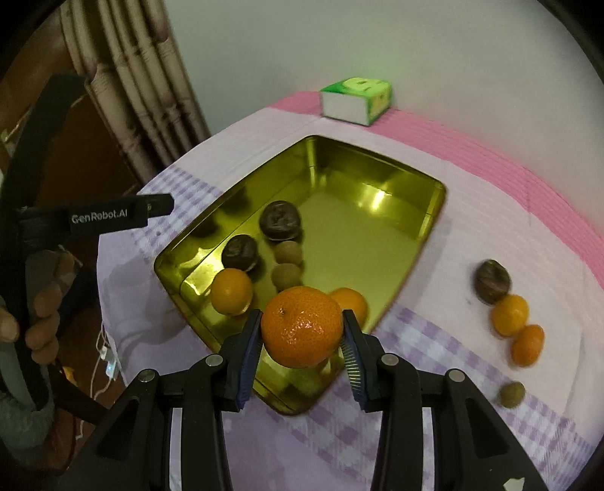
**Ranking the point at (267, 375) and the point at (148, 275) by distance from the camera, which comes out farther? Answer in a sentence.**
In terms of distance to the camera, between the point at (267, 375) and the point at (148, 275) the larger belongs to the point at (148, 275).

**When you look at this picture and think about how far things are from the camera, which would you say is nearer, the point at (256, 341) or the point at (265, 220)? Answer in a sentence.**
Comparing the point at (256, 341) with the point at (265, 220), the nearer to the camera is the point at (256, 341).

**I need to know which of the point at (262, 309) and the point at (330, 85) is farther from the camera. Answer in a sentence.**
Between the point at (262, 309) and the point at (330, 85), the greater distance from the camera belongs to the point at (330, 85).

